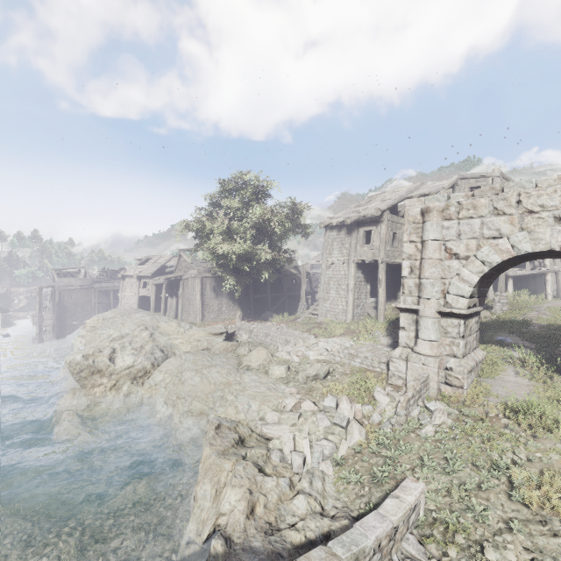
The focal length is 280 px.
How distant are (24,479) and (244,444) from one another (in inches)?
322

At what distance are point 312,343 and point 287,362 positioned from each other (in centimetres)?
224

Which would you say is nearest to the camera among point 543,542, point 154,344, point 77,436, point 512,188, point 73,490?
point 543,542

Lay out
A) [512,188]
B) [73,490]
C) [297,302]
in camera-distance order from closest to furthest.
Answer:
1. [512,188]
2. [73,490]
3. [297,302]

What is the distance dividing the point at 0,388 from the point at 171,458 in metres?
14.4

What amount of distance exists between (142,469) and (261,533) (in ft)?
25.0

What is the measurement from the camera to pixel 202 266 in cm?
3109

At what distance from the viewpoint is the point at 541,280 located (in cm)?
2759

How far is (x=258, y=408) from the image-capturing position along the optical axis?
9.28 meters

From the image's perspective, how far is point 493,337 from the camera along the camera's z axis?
12336 millimetres

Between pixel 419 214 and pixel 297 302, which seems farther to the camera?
pixel 297 302

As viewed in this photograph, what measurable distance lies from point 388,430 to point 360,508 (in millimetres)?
2217

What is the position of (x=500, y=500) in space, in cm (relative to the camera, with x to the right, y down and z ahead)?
(426, 427, 544)

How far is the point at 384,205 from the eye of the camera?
17891 mm

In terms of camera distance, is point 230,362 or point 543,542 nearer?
point 543,542

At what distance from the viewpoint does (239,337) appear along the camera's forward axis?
765 inches

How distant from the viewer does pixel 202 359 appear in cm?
1370

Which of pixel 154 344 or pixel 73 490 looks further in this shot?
pixel 154 344

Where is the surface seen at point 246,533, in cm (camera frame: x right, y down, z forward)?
(-57, 427, 474)

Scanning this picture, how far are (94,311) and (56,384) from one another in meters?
39.0

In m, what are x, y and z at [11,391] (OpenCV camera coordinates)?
(-16.39, 6.76, 17.11)

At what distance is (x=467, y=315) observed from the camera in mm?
8820

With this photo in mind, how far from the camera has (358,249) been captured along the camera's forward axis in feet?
64.0
